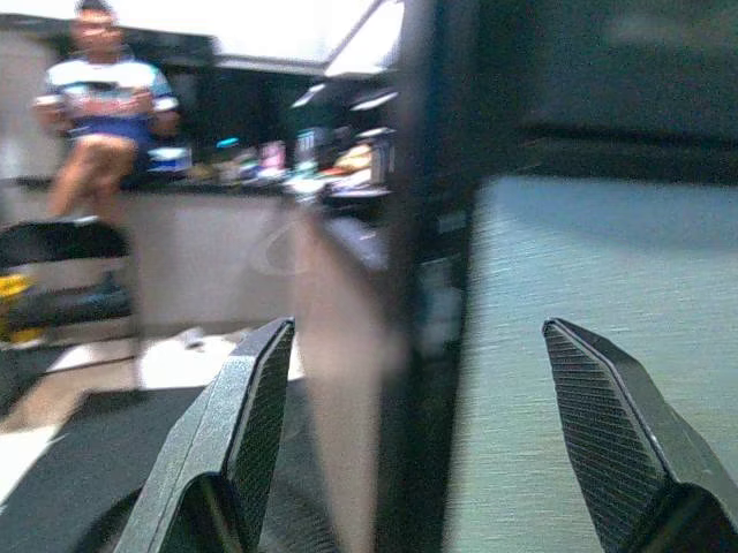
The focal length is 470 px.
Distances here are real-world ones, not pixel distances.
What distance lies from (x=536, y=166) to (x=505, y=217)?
0.036 meters

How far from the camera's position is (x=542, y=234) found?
304 millimetres

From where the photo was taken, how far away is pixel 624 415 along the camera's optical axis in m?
0.078

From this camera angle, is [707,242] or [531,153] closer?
[531,153]

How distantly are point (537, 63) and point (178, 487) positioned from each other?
294mm

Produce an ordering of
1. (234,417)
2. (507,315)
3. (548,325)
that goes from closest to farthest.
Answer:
(234,417)
(548,325)
(507,315)

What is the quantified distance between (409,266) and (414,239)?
1.9cm

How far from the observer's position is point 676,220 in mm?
330

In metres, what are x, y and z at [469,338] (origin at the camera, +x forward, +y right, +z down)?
(0.317, 0.067, 0.047)

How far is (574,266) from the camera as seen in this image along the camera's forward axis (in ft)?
1.046

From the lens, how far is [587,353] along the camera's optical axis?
9.2 cm

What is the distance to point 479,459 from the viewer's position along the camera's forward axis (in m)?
0.345

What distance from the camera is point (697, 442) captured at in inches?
2.76

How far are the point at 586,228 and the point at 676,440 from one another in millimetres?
267

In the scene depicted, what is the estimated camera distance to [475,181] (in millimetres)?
287

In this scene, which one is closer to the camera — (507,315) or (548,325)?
(548,325)

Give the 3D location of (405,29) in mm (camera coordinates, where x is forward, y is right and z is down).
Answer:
(299, 21, -155)

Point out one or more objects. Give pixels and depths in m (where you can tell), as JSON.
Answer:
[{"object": "person", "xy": [105, 128]}, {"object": "pale wall panel", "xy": [600, 278], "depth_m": 0.328}]
